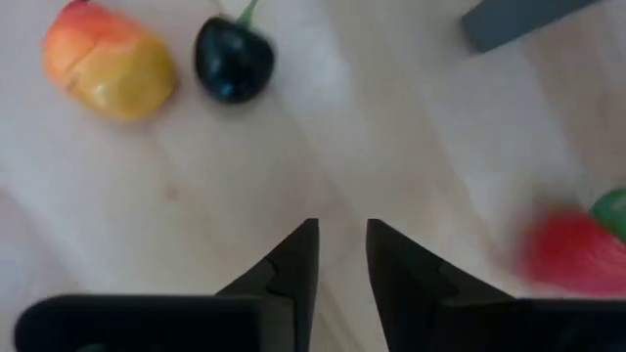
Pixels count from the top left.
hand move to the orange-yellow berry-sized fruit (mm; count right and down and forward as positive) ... [-65, -56, -7]
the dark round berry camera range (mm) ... 93
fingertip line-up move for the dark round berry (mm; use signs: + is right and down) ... [-34, -55]
